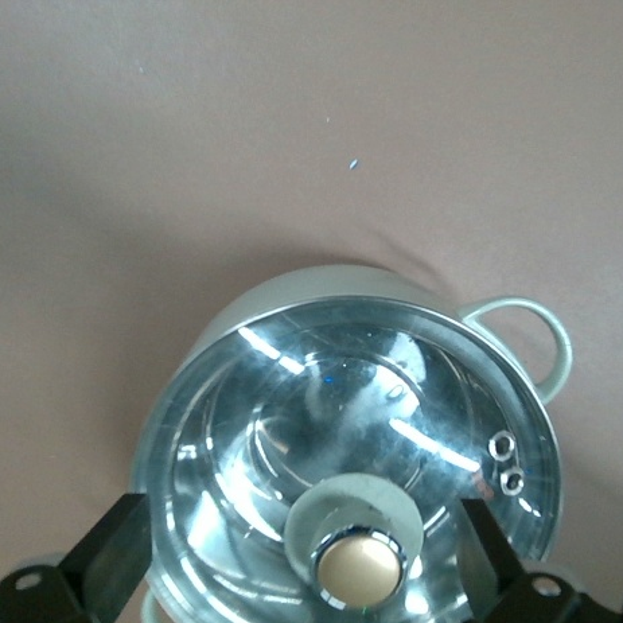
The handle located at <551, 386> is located 19.0 centimeters from the end effector's fingertips.
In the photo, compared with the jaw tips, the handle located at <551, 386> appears higher.
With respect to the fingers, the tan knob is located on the right.
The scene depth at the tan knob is 23.2 centimeters.
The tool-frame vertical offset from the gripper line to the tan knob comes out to 5.2 centimeters down.
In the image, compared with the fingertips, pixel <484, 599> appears lower.
